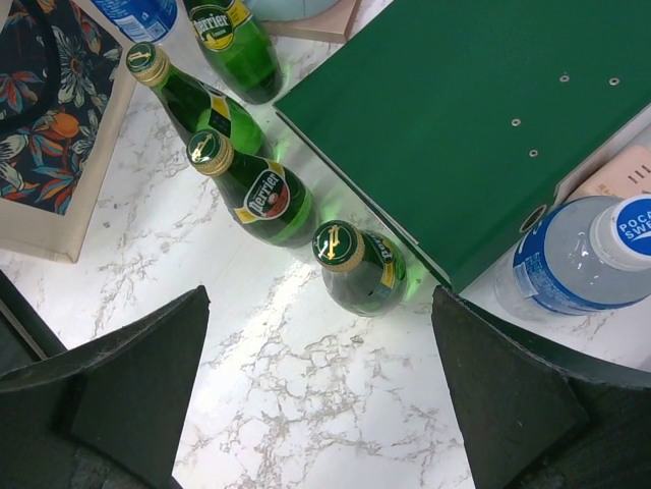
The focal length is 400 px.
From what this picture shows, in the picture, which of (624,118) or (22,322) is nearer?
(624,118)

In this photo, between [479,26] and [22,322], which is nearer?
[479,26]

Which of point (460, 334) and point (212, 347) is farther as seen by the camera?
point (212, 347)

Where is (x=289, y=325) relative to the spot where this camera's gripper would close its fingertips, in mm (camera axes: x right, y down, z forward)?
(-33, 61, 257)

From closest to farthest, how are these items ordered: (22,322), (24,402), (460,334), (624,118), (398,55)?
(24,402)
(460,334)
(624,118)
(398,55)
(22,322)

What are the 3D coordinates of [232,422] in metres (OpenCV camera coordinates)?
(-0.092, 0.179, 0.400)

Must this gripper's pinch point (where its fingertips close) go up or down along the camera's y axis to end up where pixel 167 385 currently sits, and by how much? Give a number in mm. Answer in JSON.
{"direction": "down", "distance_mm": 18}

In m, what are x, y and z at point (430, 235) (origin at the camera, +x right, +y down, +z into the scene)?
(0.086, -0.008, 0.319)

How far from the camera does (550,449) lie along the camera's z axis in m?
0.073

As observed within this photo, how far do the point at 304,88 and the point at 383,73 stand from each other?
3.62 inches

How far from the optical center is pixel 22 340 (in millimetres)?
485

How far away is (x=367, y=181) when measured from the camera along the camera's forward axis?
0.367 m

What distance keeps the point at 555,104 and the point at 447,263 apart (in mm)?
160

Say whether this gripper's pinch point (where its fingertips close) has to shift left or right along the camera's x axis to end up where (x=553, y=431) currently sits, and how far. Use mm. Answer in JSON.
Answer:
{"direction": "right", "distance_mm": 44}

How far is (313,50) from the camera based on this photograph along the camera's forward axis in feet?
1.534

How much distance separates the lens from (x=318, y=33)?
45.2cm

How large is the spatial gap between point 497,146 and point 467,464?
0.894 feet

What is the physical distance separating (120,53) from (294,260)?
0.358 meters

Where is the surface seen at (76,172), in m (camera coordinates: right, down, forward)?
(-0.303, -0.089, 0.483)

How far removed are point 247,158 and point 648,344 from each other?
35.8 cm

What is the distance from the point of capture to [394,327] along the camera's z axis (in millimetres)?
380

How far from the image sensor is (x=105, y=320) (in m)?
0.461

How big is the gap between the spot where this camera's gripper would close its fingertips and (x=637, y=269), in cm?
14.4

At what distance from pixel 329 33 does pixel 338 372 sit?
368 millimetres

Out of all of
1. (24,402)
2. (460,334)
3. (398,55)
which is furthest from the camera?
(398,55)

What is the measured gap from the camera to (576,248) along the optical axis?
0.199 m

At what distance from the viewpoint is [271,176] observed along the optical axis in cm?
30.5
